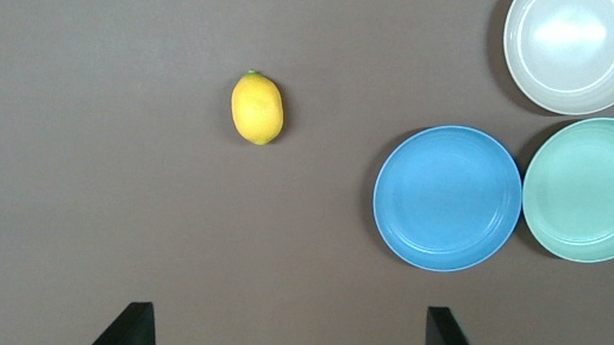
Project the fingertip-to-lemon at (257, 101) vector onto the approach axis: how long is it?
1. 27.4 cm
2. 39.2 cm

2. 39.2 cm

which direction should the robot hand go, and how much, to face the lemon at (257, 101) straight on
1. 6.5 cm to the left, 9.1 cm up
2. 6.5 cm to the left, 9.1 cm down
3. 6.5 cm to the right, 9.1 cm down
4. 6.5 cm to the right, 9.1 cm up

1. 6.5 cm to the left, 9.1 cm up

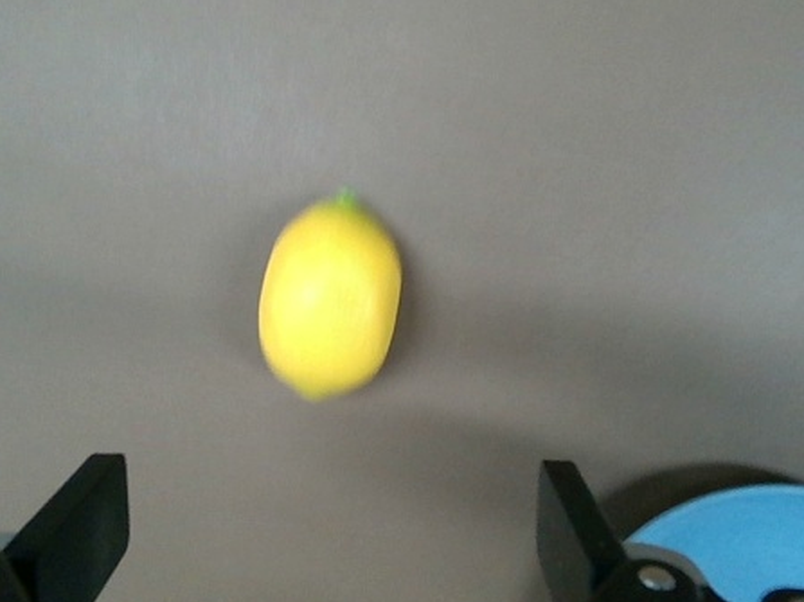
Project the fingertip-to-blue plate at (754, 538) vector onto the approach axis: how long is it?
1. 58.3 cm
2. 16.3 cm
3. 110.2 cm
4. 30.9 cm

2. 16.3 cm

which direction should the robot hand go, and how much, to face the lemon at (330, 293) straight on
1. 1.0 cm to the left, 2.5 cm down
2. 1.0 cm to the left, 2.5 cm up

2. 1.0 cm to the left, 2.5 cm up

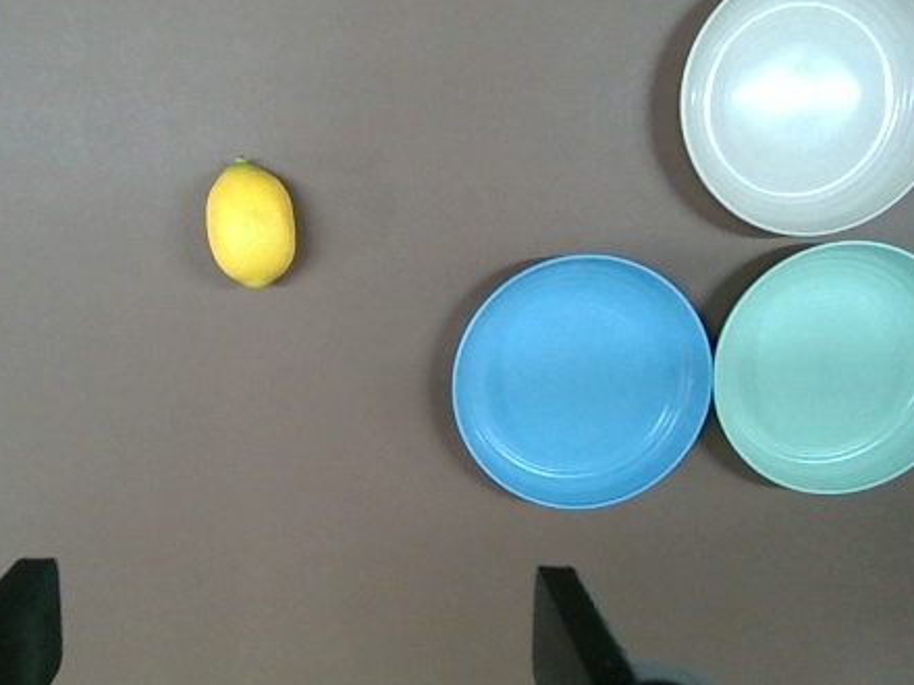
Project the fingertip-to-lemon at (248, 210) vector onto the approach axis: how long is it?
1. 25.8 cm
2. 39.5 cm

2. 39.5 cm

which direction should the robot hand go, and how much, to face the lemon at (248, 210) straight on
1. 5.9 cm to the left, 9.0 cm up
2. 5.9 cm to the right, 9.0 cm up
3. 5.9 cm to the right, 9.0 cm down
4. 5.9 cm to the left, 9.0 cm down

1. 5.9 cm to the left, 9.0 cm up

